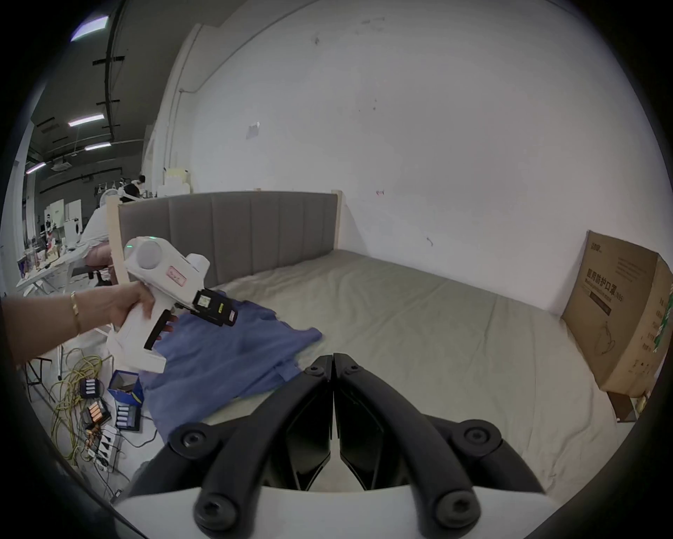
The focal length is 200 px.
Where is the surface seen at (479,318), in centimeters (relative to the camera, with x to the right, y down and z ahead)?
(53.1, 17.9, 60.5)

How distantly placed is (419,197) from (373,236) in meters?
0.363

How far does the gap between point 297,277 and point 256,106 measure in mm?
1918

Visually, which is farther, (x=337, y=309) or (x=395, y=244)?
(x=395, y=244)

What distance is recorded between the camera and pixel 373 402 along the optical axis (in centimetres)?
6.3

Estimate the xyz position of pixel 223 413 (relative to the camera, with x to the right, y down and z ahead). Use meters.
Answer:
(-0.198, 0.251, 0.252)

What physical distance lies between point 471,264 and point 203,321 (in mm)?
1188

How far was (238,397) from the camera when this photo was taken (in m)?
0.294

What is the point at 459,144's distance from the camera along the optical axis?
2.515 feet

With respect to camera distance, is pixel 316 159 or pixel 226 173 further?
pixel 226 173

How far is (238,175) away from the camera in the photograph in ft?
6.111

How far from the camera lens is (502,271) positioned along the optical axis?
2.643 feet

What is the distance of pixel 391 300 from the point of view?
27.56 inches

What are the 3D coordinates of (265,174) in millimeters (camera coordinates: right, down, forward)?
(-641, -862, 1607)

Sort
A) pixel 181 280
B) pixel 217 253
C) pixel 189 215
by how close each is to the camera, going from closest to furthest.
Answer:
pixel 181 280
pixel 189 215
pixel 217 253

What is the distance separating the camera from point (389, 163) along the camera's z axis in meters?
1.015

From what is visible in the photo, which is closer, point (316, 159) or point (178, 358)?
point (178, 358)

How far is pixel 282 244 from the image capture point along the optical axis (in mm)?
920

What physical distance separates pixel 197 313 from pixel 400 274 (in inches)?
34.73

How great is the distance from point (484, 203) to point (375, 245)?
67.9 cm

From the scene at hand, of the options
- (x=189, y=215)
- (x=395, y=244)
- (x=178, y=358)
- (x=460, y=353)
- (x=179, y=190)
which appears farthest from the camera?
(x=179, y=190)

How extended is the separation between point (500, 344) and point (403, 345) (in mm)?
342

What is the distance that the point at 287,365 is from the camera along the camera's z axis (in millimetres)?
370
